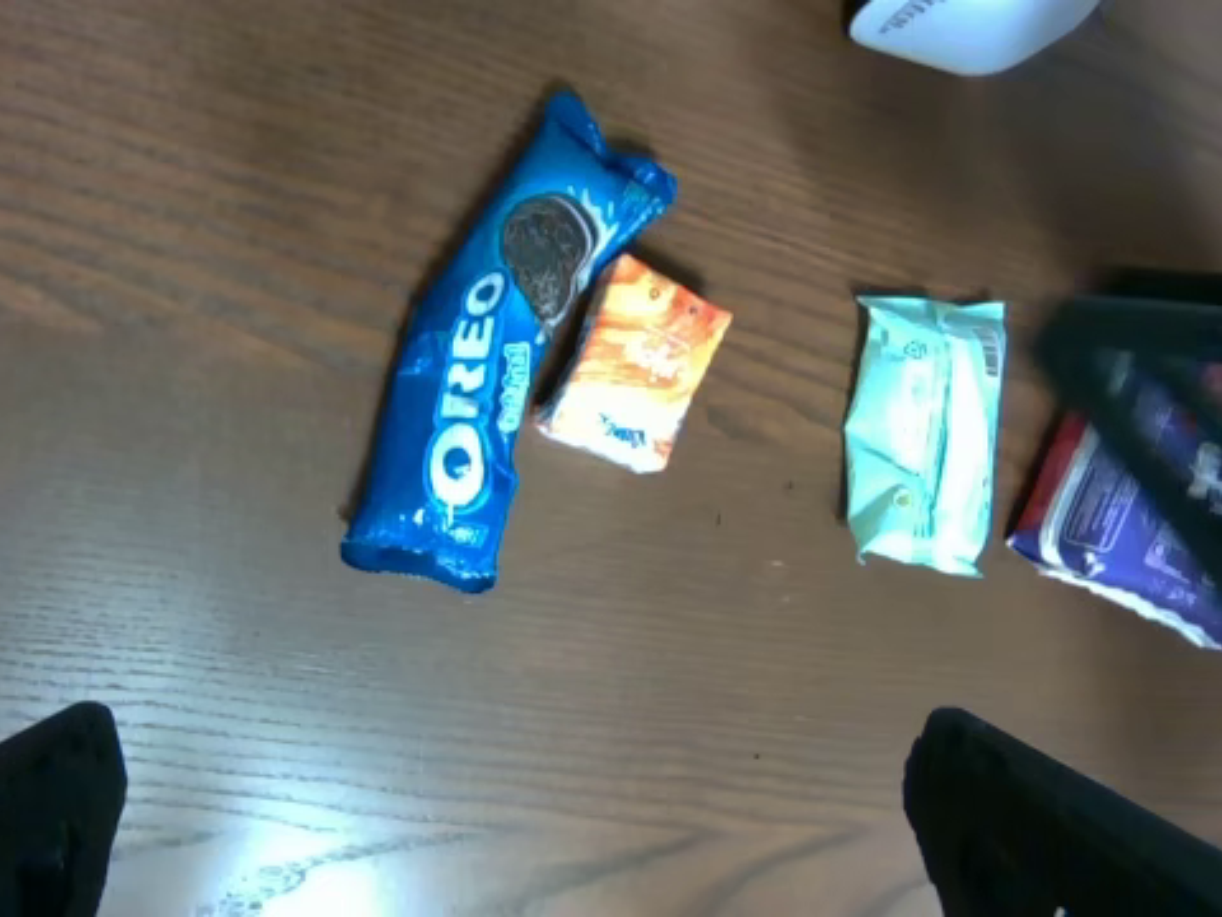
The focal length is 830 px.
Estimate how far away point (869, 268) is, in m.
0.377
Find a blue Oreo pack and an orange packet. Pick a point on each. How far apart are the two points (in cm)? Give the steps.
Blue Oreo pack: at (581, 199), depth: about 30.2 cm
Orange packet: at (653, 329), depth: about 31.4 cm
Difference across the image: about 5.4 cm
Depth difference = 31.4 - 30.2 = 1.2 cm
Distance = sqrt(difference across the image^2 + depth difference^2) = sqrt(5.4^2 + 1.2^2) = 5.5 cm
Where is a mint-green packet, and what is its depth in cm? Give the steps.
Location: (925, 411)
Edges: (910, 560), (932, 301)
Apparent span = sqrt((932 - 910)^2 + (560 - 301)^2) = 260 px
Physical span: about 11.6 cm
Depth = focal length * physical span / apparent span = 830 * 11.6 / 260 = 37.0 cm
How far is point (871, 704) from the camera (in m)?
0.399
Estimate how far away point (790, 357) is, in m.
0.370
